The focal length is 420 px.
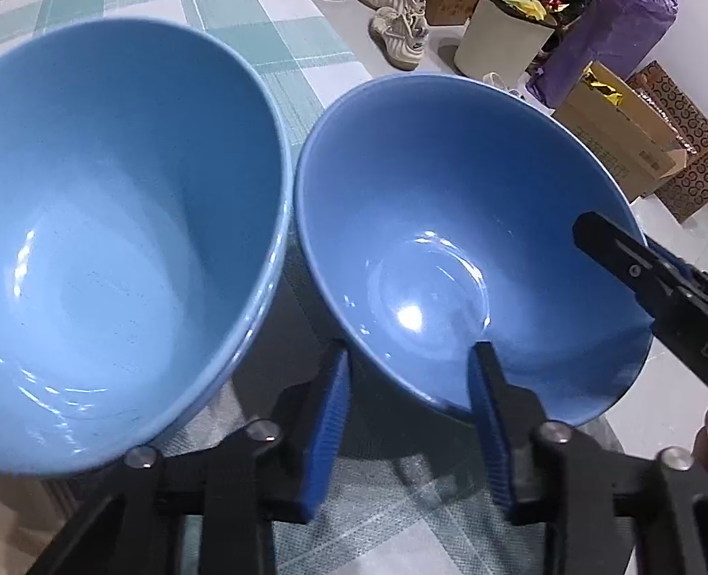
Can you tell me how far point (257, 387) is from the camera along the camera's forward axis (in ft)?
0.612

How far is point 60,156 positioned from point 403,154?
6.79 inches

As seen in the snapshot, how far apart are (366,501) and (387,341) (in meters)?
0.077

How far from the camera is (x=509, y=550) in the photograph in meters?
0.173

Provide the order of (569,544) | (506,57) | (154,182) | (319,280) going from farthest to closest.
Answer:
(506,57), (154,182), (319,280), (569,544)

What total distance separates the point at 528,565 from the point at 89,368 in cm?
23.3

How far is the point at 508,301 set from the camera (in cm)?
21.2

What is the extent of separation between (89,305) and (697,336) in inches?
9.67

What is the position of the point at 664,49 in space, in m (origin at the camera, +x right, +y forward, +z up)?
(1.054, 0.948, 0.802)

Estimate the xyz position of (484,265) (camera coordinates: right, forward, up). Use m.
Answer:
(0.071, 0.220, 0.012)

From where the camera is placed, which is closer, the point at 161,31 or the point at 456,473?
the point at 161,31

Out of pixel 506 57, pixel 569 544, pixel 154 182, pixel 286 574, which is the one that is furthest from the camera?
pixel 506 57

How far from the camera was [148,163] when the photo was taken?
6.74 inches

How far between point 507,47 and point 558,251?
3.402 feet

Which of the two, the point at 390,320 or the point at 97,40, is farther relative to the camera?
the point at 390,320

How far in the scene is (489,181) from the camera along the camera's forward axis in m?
0.212

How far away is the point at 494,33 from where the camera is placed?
935mm

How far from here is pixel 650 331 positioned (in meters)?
0.141

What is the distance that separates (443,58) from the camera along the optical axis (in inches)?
44.09

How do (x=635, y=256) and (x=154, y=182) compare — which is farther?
(x=154, y=182)

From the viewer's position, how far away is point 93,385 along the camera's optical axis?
5.90 inches

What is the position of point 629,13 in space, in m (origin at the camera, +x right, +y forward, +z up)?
(0.758, 0.780, 0.760)

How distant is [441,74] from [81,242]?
0.643ft
